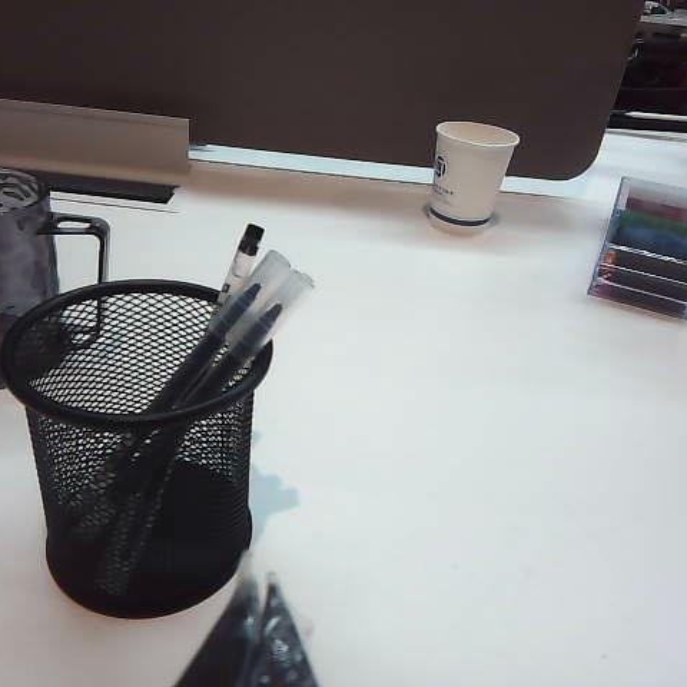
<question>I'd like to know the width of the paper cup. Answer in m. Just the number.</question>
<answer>0.059</answer>
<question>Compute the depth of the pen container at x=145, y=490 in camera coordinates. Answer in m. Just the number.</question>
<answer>0.215</answer>
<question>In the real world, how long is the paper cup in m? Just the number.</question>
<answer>0.097</answer>
